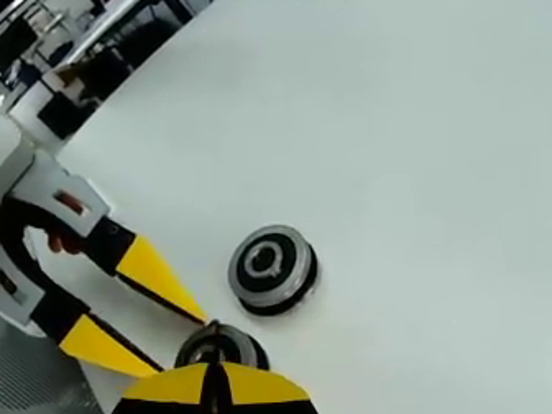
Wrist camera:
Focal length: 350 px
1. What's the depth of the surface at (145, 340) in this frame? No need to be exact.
Roughly 186 mm.
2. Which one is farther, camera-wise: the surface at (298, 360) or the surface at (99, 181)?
I think the surface at (99, 181).
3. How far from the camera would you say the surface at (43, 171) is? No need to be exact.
The surface at (43, 171) sits about 157 mm away.
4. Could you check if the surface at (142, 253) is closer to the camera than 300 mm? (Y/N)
Y
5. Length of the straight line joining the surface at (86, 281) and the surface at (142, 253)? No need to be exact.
Around 140 mm.
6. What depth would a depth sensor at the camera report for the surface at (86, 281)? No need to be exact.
The surface at (86, 281) sits about 248 mm away.
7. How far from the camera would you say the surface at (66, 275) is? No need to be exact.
267 mm from the camera.
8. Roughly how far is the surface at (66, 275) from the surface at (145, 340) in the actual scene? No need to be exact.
roughly 138 mm
